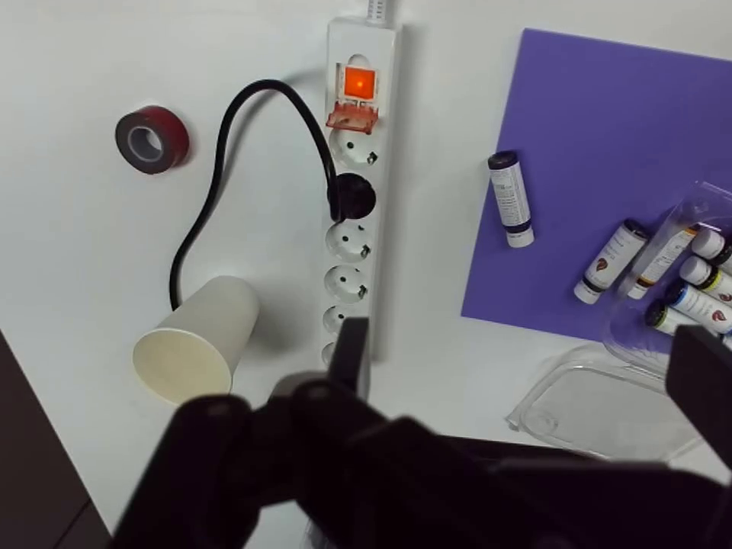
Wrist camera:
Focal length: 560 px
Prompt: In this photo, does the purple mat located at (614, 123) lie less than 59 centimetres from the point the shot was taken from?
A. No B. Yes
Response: B

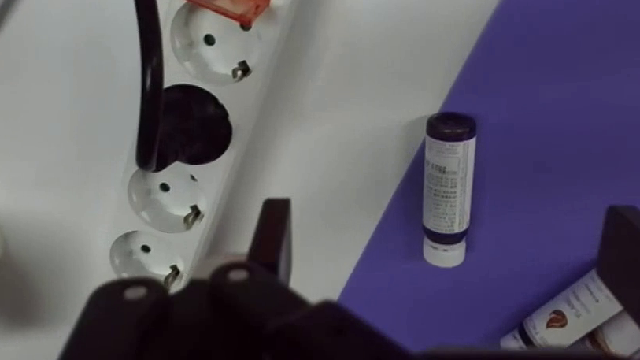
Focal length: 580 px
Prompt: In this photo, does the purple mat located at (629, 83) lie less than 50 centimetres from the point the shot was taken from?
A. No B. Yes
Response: B

